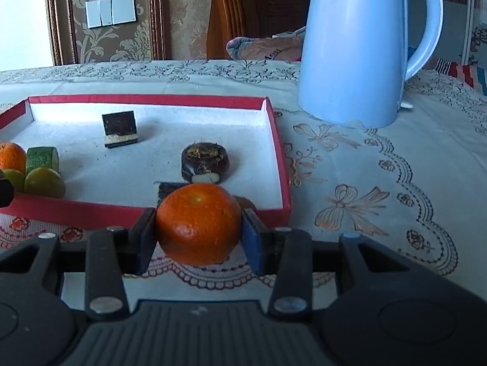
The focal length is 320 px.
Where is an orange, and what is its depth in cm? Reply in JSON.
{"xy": [199, 220], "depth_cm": 12.5}
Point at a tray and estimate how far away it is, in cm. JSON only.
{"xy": [110, 184], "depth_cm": 27.0}
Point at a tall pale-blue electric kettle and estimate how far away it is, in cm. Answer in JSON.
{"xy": [356, 68], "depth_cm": 34.1}
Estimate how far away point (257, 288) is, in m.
0.172
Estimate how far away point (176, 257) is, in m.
0.128
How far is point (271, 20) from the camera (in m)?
1.334
